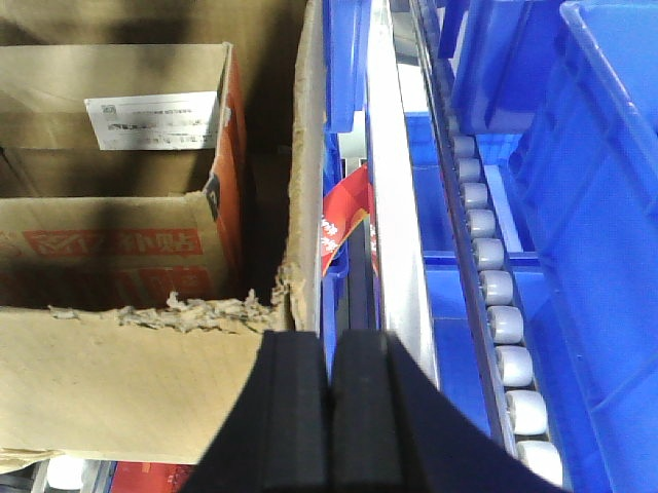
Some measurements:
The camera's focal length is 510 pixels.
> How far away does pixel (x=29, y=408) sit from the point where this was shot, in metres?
0.233 m
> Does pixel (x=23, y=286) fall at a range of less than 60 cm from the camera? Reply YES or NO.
YES
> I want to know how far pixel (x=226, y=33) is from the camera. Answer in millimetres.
391 mm
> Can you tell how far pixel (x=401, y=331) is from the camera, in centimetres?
36.3 cm
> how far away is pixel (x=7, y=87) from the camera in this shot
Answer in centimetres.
35.8 cm
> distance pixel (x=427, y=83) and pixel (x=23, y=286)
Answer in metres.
0.487 m
